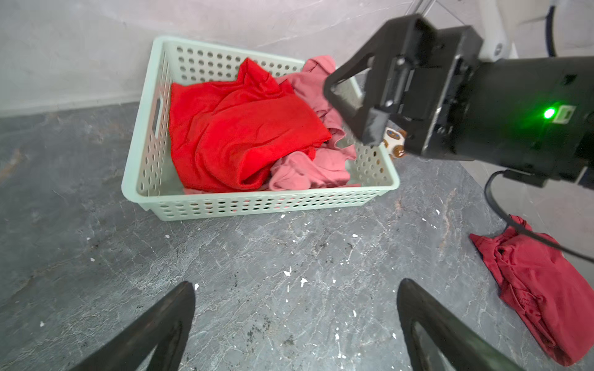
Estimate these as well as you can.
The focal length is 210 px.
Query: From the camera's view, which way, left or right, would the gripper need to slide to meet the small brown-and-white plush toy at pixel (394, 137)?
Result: Right.
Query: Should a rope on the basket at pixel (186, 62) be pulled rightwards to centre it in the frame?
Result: Yes.
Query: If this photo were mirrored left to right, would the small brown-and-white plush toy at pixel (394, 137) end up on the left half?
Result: Yes.
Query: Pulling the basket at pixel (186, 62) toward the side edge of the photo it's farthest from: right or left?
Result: Right.
